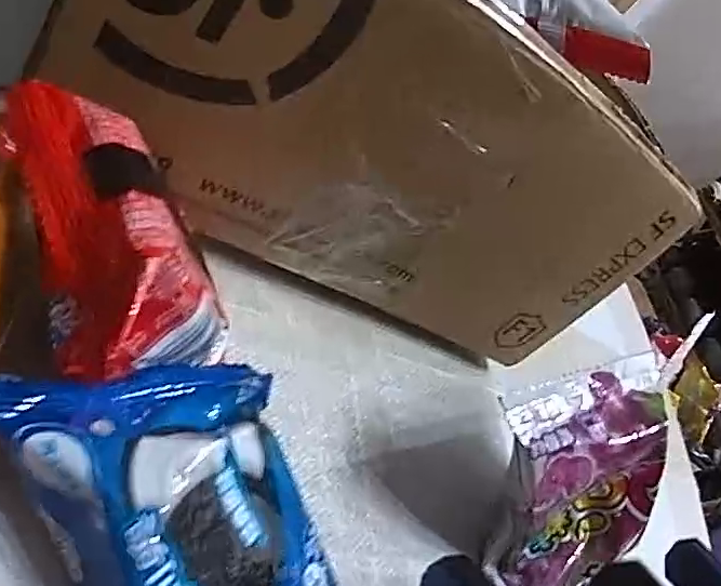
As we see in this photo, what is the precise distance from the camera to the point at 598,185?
0.661ft

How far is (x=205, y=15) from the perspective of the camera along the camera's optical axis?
0.152 meters

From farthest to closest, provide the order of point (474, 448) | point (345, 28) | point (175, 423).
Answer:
point (474, 448), point (345, 28), point (175, 423)

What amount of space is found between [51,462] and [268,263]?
125mm

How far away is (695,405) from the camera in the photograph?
3.270ft

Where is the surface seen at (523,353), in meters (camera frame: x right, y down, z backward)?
(0.068, 0.023, -0.268)

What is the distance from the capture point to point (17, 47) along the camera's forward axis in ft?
0.677

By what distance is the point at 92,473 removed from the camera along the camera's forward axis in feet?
0.373

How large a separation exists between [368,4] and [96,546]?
0.451 ft

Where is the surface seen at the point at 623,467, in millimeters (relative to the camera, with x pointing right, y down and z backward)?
(87, 51, -198)

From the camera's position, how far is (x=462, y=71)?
0.564ft

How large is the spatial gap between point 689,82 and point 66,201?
93.41 inches

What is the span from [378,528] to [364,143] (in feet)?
0.378

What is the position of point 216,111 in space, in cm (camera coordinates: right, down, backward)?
(-3.6, -4.9, -17.2)

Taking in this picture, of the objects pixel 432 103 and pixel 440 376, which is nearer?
pixel 432 103

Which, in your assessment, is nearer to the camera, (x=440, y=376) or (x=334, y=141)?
(x=334, y=141)

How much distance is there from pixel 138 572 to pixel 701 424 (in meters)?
1.077

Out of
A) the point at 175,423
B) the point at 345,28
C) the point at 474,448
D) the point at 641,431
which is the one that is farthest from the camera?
the point at 474,448

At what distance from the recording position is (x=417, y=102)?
178 millimetres

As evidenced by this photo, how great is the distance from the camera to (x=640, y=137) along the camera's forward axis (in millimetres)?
194

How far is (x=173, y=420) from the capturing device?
0.127 m

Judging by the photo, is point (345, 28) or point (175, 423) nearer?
point (175, 423)

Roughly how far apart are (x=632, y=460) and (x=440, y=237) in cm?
9.5
